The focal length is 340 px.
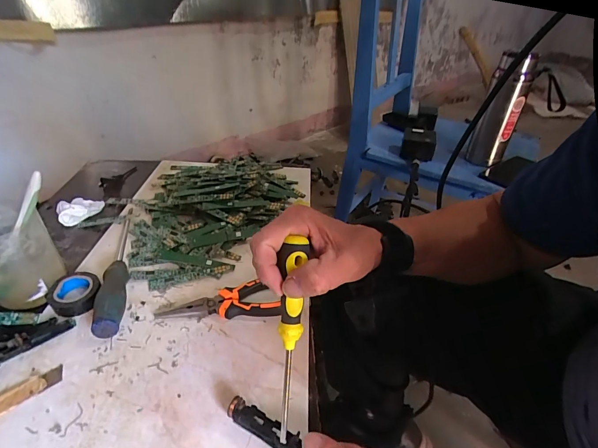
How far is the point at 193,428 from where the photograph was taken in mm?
290

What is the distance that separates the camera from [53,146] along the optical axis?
1.033 metres

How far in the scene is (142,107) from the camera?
108.9 cm

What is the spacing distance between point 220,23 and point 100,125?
502 millimetres

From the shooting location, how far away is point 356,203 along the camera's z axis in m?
0.992

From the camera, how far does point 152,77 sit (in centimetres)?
99.4

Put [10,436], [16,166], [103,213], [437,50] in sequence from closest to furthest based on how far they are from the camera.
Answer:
[10,436], [103,213], [16,166], [437,50]

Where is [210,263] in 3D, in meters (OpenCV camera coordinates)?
(-0.115, 0.052, 0.443)

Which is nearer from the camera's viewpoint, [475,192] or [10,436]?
[10,436]

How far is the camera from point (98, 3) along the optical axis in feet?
3.214

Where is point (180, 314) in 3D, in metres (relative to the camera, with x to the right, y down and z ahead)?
(-0.131, 0.100, 0.377)

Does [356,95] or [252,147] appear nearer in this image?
[356,95]

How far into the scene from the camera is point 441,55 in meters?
1.590

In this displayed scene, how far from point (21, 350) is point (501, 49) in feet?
7.676

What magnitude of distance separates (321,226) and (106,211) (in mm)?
431

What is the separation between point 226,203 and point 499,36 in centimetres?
199.1

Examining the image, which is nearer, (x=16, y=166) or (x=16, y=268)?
(x=16, y=268)

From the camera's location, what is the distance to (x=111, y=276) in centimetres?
38.9

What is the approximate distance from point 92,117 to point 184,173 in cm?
65.8

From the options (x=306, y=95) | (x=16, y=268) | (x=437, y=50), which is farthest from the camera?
(x=437, y=50)

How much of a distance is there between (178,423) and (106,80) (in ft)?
3.304

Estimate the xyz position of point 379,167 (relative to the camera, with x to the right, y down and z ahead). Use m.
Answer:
(0.182, -0.129, 0.772)

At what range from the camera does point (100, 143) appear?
111.0 centimetres
